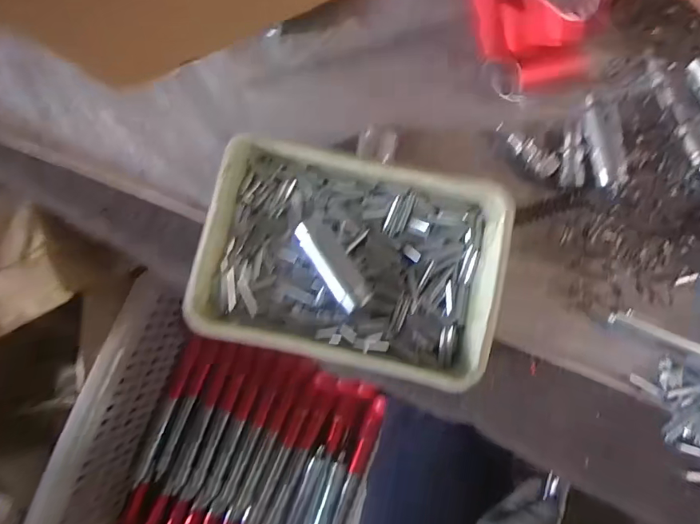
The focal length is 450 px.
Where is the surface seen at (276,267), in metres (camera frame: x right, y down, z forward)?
(-0.053, 0.004, 0.328)

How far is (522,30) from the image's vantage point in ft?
1.003

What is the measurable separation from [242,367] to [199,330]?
22.74 inches

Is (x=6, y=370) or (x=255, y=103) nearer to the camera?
(x=255, y=103)

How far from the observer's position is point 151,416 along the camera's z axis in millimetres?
823

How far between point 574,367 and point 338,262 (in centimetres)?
19.1

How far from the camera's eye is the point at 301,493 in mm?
803

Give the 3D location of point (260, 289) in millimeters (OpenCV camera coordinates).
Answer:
(-64, 20, 325)

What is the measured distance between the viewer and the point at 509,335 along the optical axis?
1.135 feet

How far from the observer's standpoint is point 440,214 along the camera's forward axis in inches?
12.88

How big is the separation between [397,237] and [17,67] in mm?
325

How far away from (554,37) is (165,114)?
0.291 meters

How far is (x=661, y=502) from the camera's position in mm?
319

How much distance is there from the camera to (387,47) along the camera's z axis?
36.0cm

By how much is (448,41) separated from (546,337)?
0.241 metres

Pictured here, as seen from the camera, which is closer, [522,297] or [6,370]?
[522,297]

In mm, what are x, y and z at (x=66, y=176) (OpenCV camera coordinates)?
(-214, -64, 340)

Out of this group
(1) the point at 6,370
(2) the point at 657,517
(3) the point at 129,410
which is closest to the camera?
(2) the point at 657,517

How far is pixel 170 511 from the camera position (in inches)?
33.49

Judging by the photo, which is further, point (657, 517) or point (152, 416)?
point (152, 416)

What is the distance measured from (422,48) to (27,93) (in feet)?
1.028

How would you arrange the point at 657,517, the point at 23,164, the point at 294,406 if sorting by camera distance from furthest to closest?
the point at 294,406, the point at 23,164, the point at 657,517

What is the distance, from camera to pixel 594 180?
0.333m
